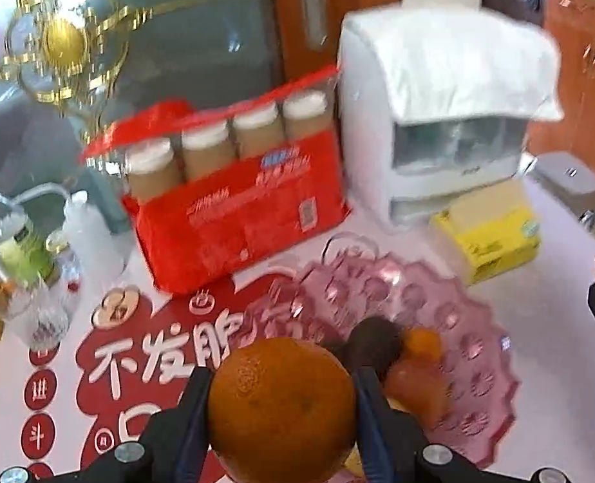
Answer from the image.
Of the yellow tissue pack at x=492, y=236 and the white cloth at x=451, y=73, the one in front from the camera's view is the white cloth.
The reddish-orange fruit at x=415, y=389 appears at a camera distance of 0.315 metres.
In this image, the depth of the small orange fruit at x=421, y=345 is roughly 0.359 metres.
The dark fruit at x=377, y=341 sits 0.360 metres from the camera.
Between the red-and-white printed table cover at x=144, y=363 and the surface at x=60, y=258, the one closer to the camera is the red-and-white printed table cover at x=144, y=363.
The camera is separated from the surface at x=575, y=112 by 1.563 metres.
